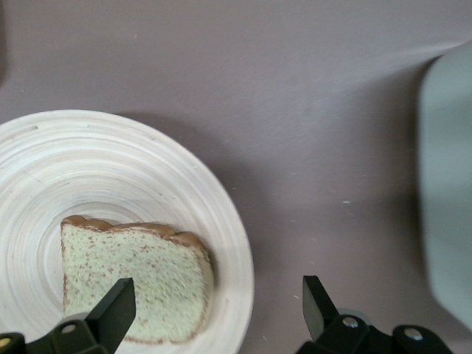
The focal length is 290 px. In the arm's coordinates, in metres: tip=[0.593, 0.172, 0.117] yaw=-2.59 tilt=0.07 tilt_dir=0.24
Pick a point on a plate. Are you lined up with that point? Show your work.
Plate: pixel (89, 164)
Going straight down, the gripper lands at: (230, 238)
Gap right in the image ≈ -0.128 m
Gap up in the image ≈ 0.066 m
Image right, in the arm's axes = (cos(yaw), sin(yaw)) = (cos(-2.59), sin(-2.59)) = (-0.852, -0.524)
Image up, in the arm's axes = (-sin(yaw), cos(yaw)) = (0.524, -0.852)
Move = gap right × image right + gap up × image up = -0.128 × (-0.852, -0.524) + 0.066 × (0.524, -0.852) = (0.144, 0.011) m
New position = tip + move = (0.593, 0.172) + (0.144, 0.011) = (0.737, 0.183) m
Distance to move = √(0.144² + 0.011²) = 0.144 m
Lined up (within 0.02 m)? 0.144 ≥ 0.02, so no
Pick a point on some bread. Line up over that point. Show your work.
Bread: pixel (166, 262)
Going straight down, the gripper lands at: (230, 238)
Gap right in the image ≈ -0.058 m
Gap up in the image ≈ -0.023 m
Image right, in the arm's axes = (cos(yaw), sin(yaw)) = (cos(-2.59), sin(-2.59)) = (-0.852, -0.524)
Image up, in the arm's axes = (-sin(yaw), cos(yaw)) = (0.524, -0.852)
Move = gap right × image right + gap up × image up = -0.058 × (-0.852, -0.524) + (-0.023) × (0.524, -0.852) = (0.037, 0.050) m
New position = tip + move = (0.593, 0.172) + (0.037, 0.050) = (0.630, 0.222) m
Distance to move = √(0.037² + 0.050²) = 0.062 m
Lined up before the move (within 0.02 m)? 0.062 ≥ 0.02, so no
